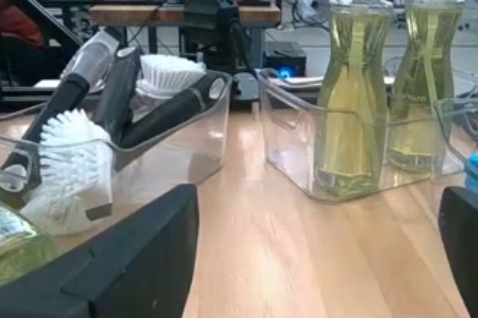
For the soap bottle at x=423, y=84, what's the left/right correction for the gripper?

15.4 cm right

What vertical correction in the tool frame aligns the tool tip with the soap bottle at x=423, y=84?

7.3 cm down

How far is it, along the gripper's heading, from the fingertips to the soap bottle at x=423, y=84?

41.4 cm

